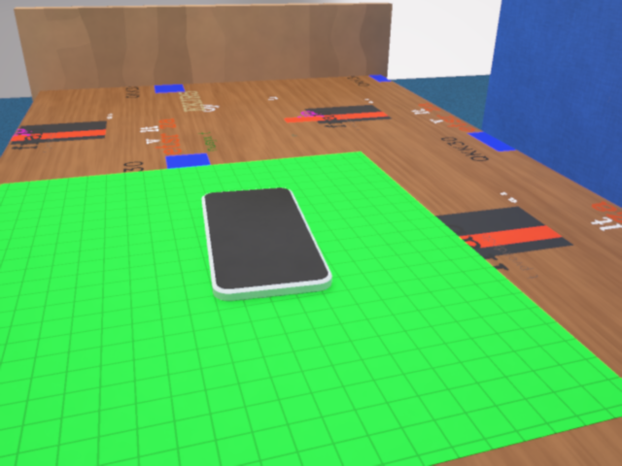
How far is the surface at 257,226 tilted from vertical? 90°
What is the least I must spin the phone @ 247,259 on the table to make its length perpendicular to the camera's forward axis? 78°
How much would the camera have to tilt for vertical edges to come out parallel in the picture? 27°
